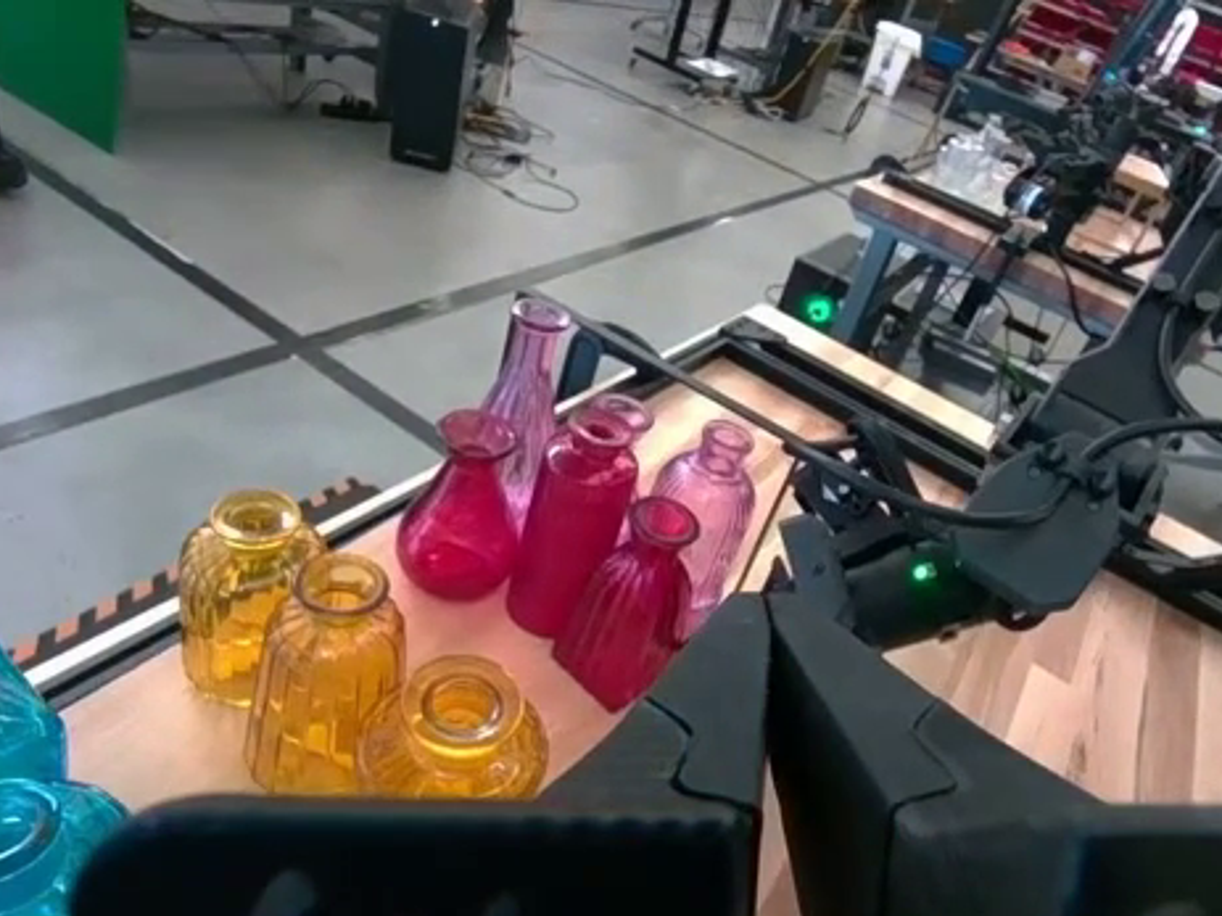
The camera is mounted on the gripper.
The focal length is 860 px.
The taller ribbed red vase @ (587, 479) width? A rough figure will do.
49 millimetres
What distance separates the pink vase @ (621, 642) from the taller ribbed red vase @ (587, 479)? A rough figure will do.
89 millimetres
